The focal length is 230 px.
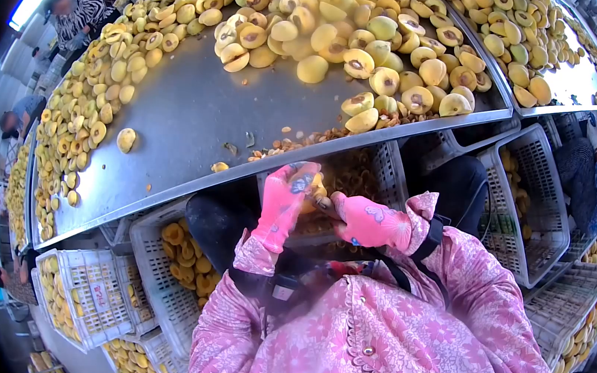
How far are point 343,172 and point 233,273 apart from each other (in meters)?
0.55

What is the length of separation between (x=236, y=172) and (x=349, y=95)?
0.28 m

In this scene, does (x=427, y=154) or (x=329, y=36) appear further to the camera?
(x=427, y=154)

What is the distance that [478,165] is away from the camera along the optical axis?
1.100 feet

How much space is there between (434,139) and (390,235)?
1.773ft

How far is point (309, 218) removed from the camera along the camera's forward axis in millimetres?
723

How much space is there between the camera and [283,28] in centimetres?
41.6

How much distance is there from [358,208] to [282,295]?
165mm

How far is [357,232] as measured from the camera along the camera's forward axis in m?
0.30

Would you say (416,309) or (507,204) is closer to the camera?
(416,309)

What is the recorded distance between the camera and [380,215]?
11.21 inches

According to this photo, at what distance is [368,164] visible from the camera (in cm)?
76.0

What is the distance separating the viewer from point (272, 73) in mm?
490

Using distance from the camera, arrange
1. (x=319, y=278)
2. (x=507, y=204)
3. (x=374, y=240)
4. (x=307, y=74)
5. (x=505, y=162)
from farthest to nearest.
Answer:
1. (x=505, y=162)
2. (x=507, y=204)
3. (x=307, y=74)
4. (x=319, y=278)
5. (x=374, y=240)

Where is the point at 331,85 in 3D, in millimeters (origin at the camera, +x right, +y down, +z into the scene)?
(68, -221, 461)

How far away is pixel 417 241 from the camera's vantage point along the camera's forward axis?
0.26 m

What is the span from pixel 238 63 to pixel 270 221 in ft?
1.26

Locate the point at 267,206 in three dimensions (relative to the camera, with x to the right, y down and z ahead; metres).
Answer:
(-0.043, 0.028, 0.317)

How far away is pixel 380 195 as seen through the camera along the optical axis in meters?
0.72

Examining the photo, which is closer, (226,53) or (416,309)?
(416,309)

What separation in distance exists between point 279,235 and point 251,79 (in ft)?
1.27

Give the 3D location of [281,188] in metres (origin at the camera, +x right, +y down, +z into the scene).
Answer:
(-0.023, 0.003, 0.313)

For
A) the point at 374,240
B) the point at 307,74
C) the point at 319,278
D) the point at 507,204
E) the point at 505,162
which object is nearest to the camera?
the point at 374,240
